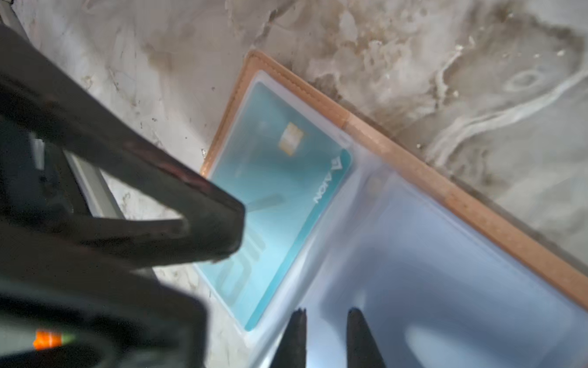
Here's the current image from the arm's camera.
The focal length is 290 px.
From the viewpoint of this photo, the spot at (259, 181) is 12.4 cm away.
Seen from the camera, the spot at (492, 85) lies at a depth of 8.1 cm.
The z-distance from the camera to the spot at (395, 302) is 9.6 cm.
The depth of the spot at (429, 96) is 9.2 cm.
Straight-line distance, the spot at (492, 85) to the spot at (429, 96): 1.9 cm.
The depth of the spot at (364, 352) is 7.6 cm.
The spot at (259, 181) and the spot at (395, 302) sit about 6.6 cm from each other.
